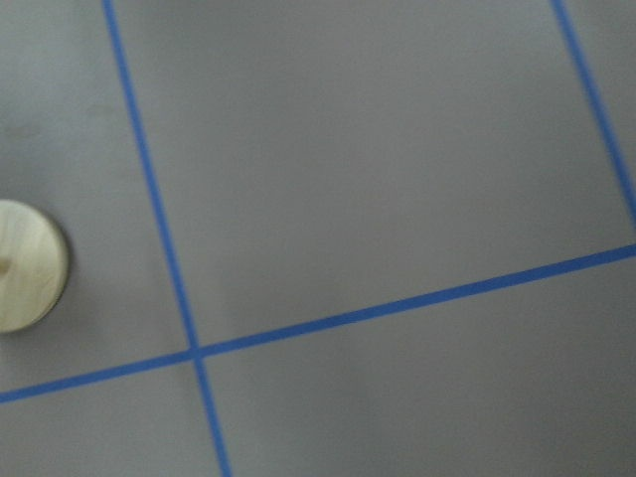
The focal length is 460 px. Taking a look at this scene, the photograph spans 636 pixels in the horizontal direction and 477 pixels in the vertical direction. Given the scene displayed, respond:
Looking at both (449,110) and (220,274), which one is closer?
(449,110)

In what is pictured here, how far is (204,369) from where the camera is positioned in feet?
1.312

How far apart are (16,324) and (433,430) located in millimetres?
383

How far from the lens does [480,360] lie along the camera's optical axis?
14.40 inches

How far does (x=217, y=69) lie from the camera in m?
0.396

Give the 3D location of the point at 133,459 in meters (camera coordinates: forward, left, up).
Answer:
(0.411, 0.164, -0.195)

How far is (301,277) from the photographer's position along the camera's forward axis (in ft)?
1.269

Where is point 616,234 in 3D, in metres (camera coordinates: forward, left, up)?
(0.350, -0.227, 0.005)

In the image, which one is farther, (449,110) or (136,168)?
(136,168)

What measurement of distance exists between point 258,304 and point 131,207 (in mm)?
141

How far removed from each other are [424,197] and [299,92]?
0.444 ft

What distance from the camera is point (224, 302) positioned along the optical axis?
0.397m

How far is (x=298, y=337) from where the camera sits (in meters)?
0.387

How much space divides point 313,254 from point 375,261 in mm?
51

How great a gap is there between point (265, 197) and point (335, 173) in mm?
62

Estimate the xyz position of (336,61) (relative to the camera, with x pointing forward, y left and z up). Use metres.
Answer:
(0.382, -0.015, 0.149)

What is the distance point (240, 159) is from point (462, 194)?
18.5 centimetres

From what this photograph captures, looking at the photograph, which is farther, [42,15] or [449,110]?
[42,15]

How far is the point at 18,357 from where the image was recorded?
427 mm

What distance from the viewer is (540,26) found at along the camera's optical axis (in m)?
0.358

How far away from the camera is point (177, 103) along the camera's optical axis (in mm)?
401
